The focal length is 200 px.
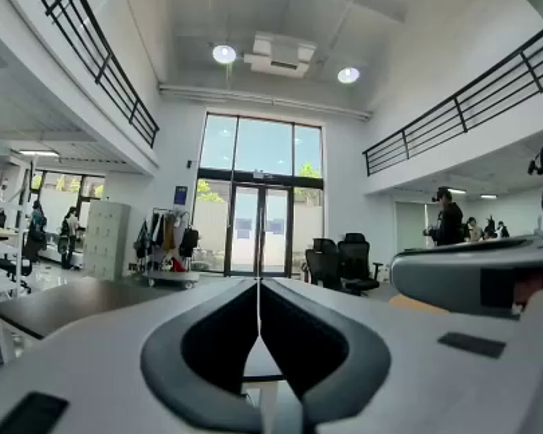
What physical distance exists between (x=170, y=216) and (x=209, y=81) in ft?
13.251

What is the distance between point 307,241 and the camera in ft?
18.974

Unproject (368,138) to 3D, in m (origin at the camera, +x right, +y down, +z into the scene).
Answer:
(3.143, -2.418, 5.846)

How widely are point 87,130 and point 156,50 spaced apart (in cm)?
302.9

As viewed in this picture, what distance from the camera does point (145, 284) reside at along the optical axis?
3656 millimetres

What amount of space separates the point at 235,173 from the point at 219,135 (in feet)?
4.049

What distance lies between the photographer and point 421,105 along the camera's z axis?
368.0cm

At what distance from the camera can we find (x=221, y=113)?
530.9 centimetres

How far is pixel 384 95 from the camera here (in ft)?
15.700

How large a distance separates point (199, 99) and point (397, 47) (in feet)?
19.124

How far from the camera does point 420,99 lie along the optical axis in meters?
3.685

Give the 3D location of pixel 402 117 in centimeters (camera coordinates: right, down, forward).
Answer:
(346.0, -243.7, 432.8)

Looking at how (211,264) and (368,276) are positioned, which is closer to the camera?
(368,276)

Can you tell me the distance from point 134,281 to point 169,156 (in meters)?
3.153

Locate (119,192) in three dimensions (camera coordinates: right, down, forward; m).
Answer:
(-3.833, -0.500, 4.341)

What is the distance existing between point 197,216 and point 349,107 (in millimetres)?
5785

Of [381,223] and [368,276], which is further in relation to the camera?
[381,223]

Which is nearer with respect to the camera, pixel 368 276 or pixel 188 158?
pixel 368 276

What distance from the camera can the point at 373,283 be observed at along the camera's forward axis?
277.4 cm

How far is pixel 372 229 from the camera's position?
5.916 m

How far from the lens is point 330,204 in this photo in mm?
5678
